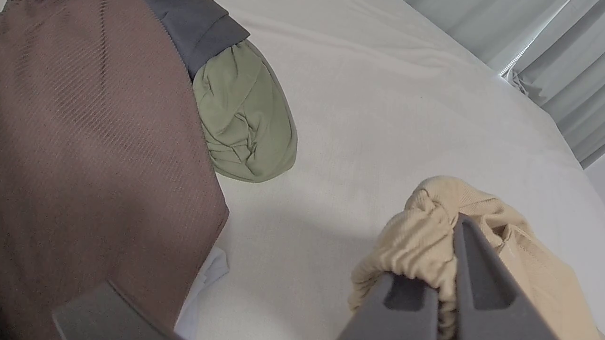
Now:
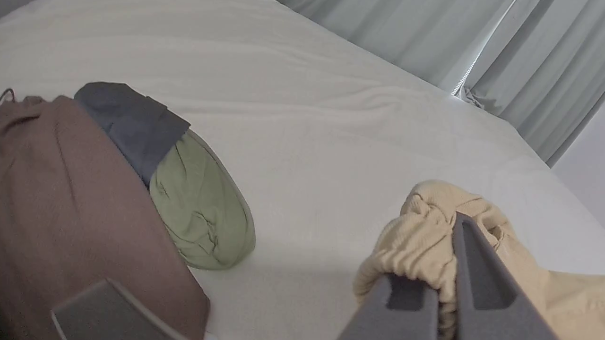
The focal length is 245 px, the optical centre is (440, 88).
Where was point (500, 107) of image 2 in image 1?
[544, 97]
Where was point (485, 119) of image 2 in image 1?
[528, 106]
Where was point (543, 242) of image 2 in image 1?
[571, 236]
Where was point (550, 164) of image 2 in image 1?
[584, 165]
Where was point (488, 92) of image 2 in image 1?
[535, 80]
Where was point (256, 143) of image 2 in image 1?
[312, 69]
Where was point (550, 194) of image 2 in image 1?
[581, 193]
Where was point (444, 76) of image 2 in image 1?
[494, 55]
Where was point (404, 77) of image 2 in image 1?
[456, 47]
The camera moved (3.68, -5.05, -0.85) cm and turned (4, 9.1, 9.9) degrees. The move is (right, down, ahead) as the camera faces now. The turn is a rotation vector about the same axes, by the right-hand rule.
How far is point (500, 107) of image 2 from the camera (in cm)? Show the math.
Same point in image 1: (544, 97)
Lens distortion: small
Corrected for the turn = (544, 97) rotated by (-4, -9.1, -9.9) degrees = (502, 99)
Shift in y = 99 - 107 = -8 px, too small to triangulate
Estimated depth ~ 159.5 cm
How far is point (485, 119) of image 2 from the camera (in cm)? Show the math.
Same point in image 1: (528, 106)
Lens distortion: small
Corrected for the turn = (528, 106) rotated by (-4, -9.1, -9.9) degrees = (490, 111)
Shift in y = 111 - 119 = -8 px, too small to triangulate
Estimated depth ~ 136.3 cm
